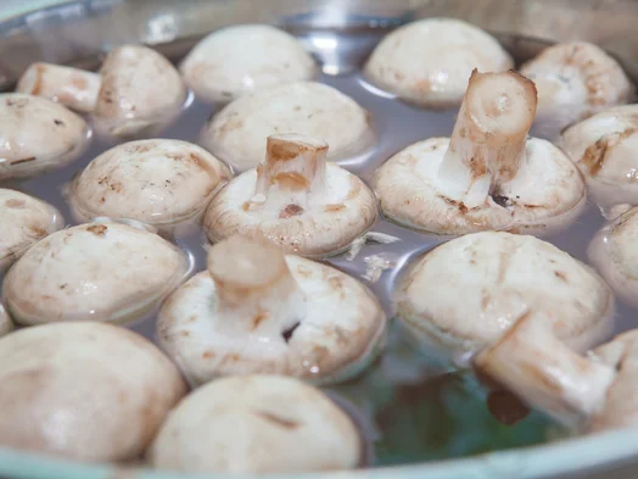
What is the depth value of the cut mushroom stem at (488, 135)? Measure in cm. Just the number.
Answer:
32.4
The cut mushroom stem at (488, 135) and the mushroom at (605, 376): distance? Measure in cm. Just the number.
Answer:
8.5
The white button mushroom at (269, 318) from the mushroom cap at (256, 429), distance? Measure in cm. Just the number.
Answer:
4.7
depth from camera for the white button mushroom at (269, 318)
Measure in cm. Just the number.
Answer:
28.2
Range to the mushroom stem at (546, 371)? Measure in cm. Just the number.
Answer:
26.6
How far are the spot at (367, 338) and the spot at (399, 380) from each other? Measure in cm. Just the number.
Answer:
1.4
